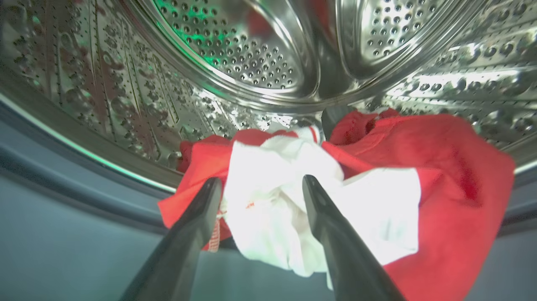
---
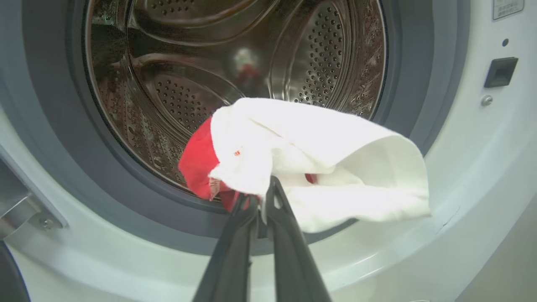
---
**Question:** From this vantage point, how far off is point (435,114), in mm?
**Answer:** 145

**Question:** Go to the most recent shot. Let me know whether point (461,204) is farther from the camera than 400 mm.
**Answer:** No.

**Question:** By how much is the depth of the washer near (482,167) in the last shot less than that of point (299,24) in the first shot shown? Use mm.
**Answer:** 120

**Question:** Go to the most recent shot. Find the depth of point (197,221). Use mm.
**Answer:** 223

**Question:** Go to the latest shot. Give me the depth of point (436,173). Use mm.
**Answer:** 171

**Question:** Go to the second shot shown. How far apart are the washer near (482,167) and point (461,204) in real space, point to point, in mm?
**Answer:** 40

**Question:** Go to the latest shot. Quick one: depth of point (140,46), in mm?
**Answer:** 356

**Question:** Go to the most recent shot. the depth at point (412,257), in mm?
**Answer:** 205

